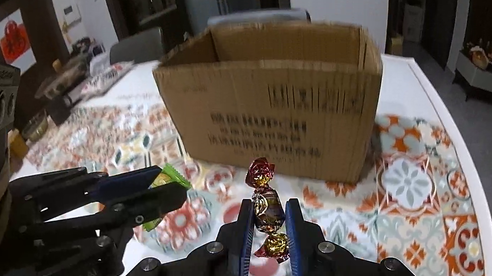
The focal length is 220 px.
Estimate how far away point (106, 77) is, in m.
0.617
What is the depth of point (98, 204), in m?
0.275
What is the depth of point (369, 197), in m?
0.240
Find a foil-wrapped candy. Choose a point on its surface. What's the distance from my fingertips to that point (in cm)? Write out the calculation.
Where the fingertips would meet: pixel (271, 206), depth ≈ 12.9 cm
Foil-wrapped candy: pixel (266, 207), depth ≈ 11.9 cm
Ahead = object depth − fingertip depth = 11.9 − 12.9 = -1.0 cm
Right of the fingertips ≈ -0.3 cm
Down from the fingertips ≈ -0.2 cm
Distance = √(ahead² + right² + down²) = √((-1.0)² + (-0.3)² + (-0.2)²) = 1.1 cm
